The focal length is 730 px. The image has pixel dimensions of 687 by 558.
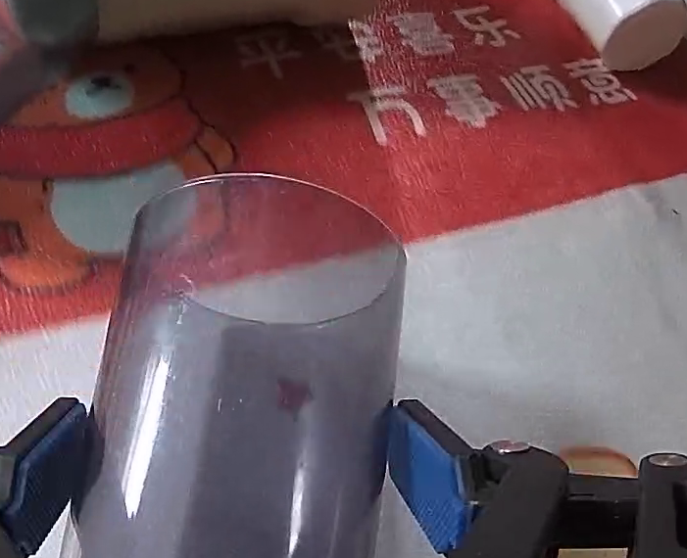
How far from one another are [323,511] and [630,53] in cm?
25.8

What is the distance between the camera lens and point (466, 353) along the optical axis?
21.6 centimetres

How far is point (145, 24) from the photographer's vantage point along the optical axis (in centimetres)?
24.7

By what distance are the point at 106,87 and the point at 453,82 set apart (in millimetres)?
136

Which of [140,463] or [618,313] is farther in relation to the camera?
[618,313]

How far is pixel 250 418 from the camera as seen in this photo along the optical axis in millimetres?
126

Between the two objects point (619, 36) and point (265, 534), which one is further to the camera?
point (619, 36)

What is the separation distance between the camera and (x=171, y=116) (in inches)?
9.88

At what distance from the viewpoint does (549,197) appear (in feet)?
0.844

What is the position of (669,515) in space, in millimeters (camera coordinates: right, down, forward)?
(43, 31, 85)

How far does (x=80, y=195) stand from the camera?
22.6cm

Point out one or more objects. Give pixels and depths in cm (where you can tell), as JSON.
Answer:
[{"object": "table", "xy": [590, 311], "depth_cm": 23.2}, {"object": "clear grey cup", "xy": [247, 409]}]

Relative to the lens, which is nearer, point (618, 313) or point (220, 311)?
point (220, 311)

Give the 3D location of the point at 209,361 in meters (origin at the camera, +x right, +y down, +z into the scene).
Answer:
(-0.024, 0.015, 0.129)

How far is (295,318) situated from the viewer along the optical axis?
136mm

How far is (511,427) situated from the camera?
0.670 feet

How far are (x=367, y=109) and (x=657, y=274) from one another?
0.401ft

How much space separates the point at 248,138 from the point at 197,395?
0.143 metres
